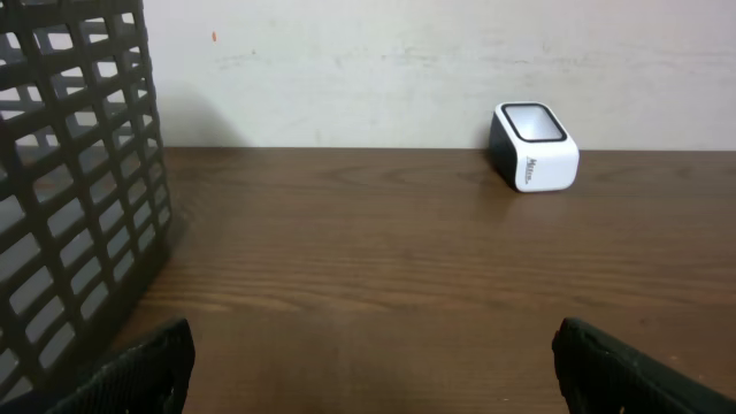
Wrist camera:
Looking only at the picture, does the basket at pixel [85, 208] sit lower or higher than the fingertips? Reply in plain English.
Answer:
The basket at pixel [85, 208] is higher in the picture.
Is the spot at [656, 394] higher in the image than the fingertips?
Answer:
No.
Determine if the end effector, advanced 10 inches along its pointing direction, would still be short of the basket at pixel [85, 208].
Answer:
no
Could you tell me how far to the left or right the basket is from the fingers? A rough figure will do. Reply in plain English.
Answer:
Roughly 7 inches to the left.
